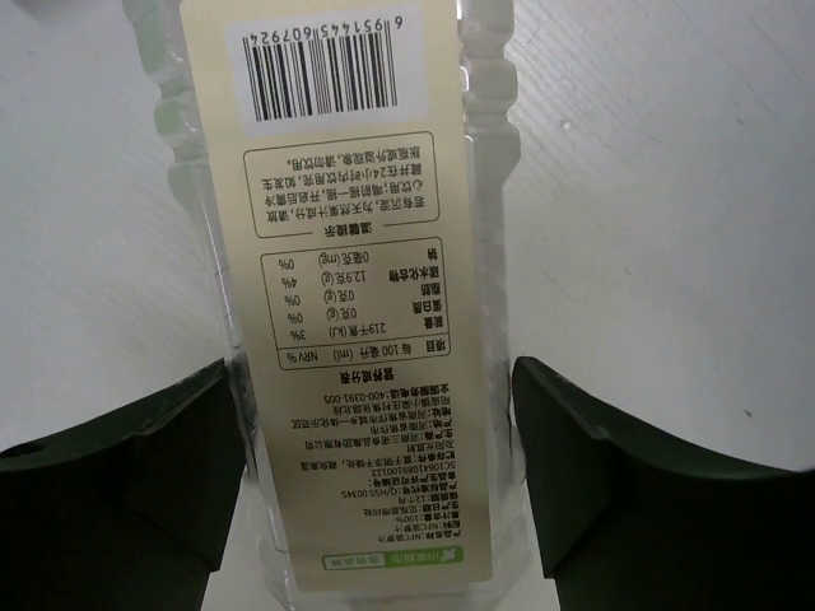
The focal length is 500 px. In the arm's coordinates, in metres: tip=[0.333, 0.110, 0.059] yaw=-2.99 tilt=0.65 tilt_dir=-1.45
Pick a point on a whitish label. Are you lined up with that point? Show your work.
Whitish label: pixel (344, 255)
Going straight down, the gripper lands at: (386, 368)
Gap right in the picture ≈ -0.007 m
Gap up in the picture ≈ 0.039 m
Picture right, in the arm's axes = (cos(yaw), sin(yaw)) = (cos(-2.99), sin(-2.99)) = (-0.989, -0.151)
Picture up, in the arm's axes = (-sin(yaw), cos(yaw)) = (0.151, -0.989)
Move = gap right · picture right + gap up · picture up = -0.007 · (-0.989, -0.151) + 0.039 · (0.151, -0.989) = (0.013, -0.038) m
Goal = tip + move = (0.333, 0.110) + (0.013, -0.038) = (0.346, 0.072) m
Length of the move = √(0.013² + (-0.038)²) = 0.040 m
Lined up (within 0.02 m)? 0.040 ≥ 0.02, so no
